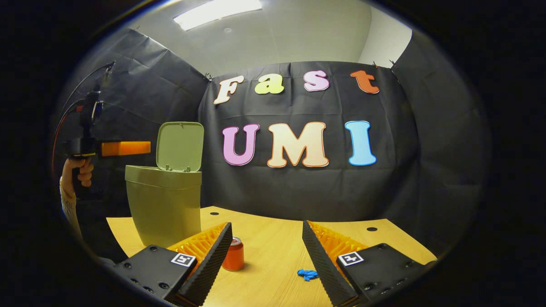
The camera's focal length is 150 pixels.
[request] From the camera, how far is point <286, 208>? A rough figure will do.
[reply] About 80 cm.
[request] From the camera, how far is point <373, 87>? A rough figure will do.
[reply] About 77 cm.
[request] From the camera, how far is point <329, 160>? A rough figure will do.
[reply] About 77 cm.
